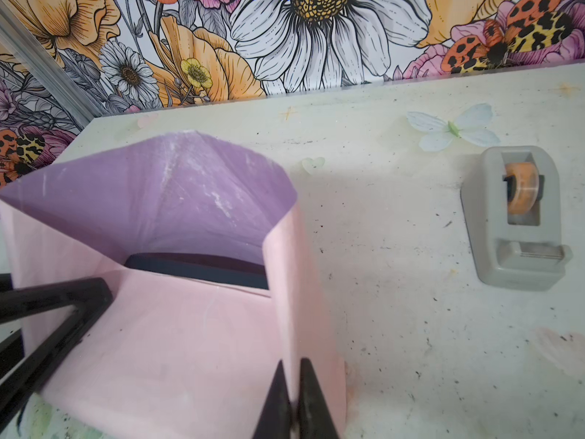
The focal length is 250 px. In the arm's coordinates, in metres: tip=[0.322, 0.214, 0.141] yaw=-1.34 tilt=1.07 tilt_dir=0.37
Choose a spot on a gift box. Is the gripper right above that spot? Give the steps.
Gift box: pixel (196, 271)
Where the gripper would land: (330, 391)
Offset right in the picture ≈ -0.061 m
Offset up in the picture ≈ 0.052 m
Picture right, in the arm's axes = (cos(yaw), sin(yaw)) = (cos(-1.34), sin(-1.34)) = (0.229, -0.973)
Picture up, in the arm's axes = (-sin(yaw), cos(yaw)) = (0.973, 0.229)
Move = offset right × picture right + offset up × picture up = -0.061 × (0.229, -0.973) + 0.052 × (0.973, 0.229) = (0.037, 0.071) m
Target = tip + move = (0.322, 0.214) + (0.037, 0.071) = (0.359, 0.285) m
Distance to move = √(0.037² + 0.071²) = 0.080 m
Lined up (within 0.02 m)? 0.080 ≥ 0.02, so no
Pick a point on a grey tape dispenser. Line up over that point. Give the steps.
Grey tape dispenser: pixel (519, 220)
Where the gripper would land: (330, 391)
Offset right in the picture ≈ 0.173 m
Offset up in the picture ≈ 0.111 m
Picture right, in the arm's axes = (cos(yaw), sin(yaw)) = (cos(-1.34), sin(-1.34)) = (0.229, -0.973)
Picture up, in the arm's axes = (-sin(yaw), cos(yaw)) = (0.973, 0.229)
Move = offset right × picture right + offset up × picture up = 0.173 × (0.229, -0.973) + 0.111 × (0.973, 0.229) = (0.148, -0.143) m
Target = tip + move = (0.322, 0.214) + (0.148, -0.143) = (0.470, 0.071) m
Distance to move = √(0.148² + (-0.143)²) = 0.206 m
Lined up before moving (within 0.02 m)? 0.206 ≥ 0.02, so no
